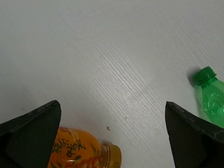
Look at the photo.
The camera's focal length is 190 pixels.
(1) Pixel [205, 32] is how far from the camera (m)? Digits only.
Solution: 0.311
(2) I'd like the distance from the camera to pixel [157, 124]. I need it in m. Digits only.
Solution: 0.285
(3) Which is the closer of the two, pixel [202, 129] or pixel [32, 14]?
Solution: pixel [202, 129]
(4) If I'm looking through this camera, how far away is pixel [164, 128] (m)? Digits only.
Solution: 0.286
